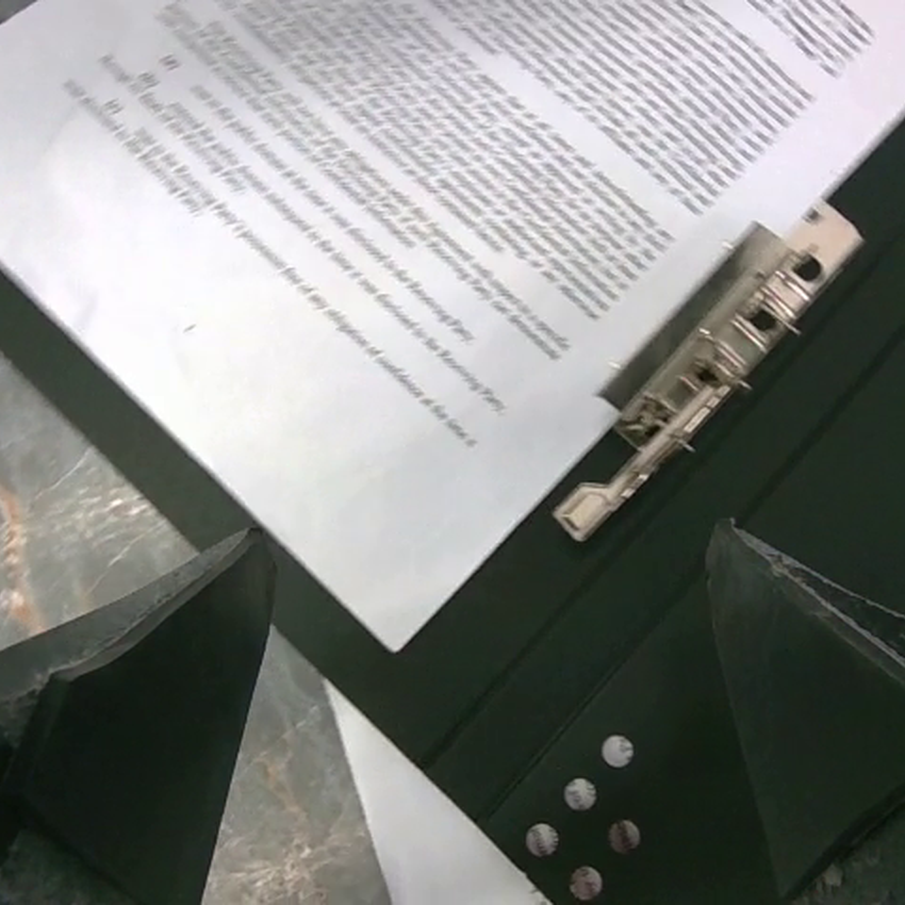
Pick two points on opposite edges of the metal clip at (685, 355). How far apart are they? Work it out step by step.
Actual size ≈ 2.8 cm
Edge pixels: (658, 330), (728, 396)
Size in the image = √((728 − 658)² + (396 − 330)²) = 96 px
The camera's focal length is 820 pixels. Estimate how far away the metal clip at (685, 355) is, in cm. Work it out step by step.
Distance = focal length × actual size / size in the image = 820 × 2.8 / 96 = 23.9 cm
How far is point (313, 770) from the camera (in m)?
0.211
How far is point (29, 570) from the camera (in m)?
0.215
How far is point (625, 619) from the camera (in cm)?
22.2
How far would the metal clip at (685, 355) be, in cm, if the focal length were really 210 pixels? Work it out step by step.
Distance = focal length × actual size / size in the image = 210 × 2.8 / 96 = 6.1 cm
